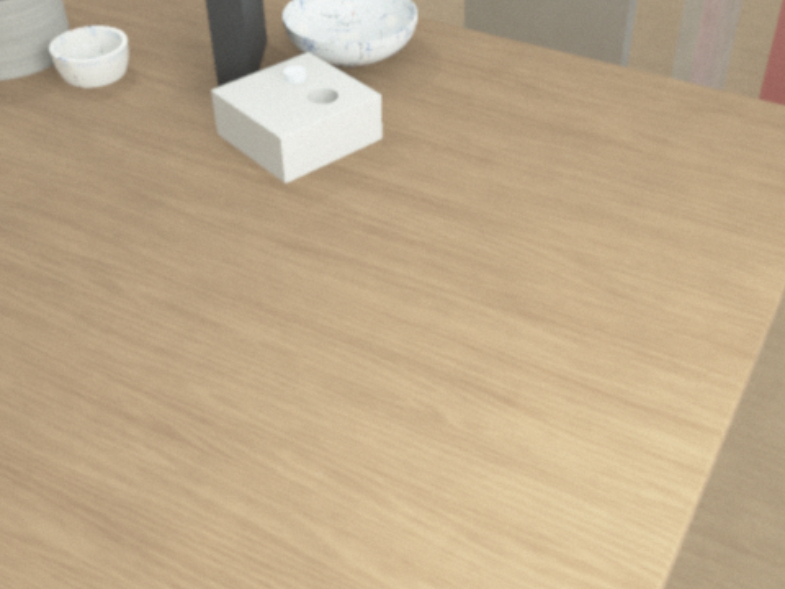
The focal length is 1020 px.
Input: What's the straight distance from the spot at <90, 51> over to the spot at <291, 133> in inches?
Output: 12.3 inches.
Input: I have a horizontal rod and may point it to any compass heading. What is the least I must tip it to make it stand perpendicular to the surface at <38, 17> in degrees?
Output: 0 degrees.
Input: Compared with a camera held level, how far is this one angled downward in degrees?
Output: 41 degrees.
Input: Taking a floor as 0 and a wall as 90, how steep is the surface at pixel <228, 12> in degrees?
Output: 90 degrees.
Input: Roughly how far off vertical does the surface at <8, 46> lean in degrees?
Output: 0 degrees.
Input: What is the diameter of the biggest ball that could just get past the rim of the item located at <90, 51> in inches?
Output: 2.6 inches.
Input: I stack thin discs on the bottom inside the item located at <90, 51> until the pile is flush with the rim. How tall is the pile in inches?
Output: 1.1 inches.
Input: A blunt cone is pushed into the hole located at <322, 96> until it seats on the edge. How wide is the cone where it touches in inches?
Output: 1.1 inches.
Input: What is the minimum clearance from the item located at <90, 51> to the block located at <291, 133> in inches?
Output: 5.6 inches.
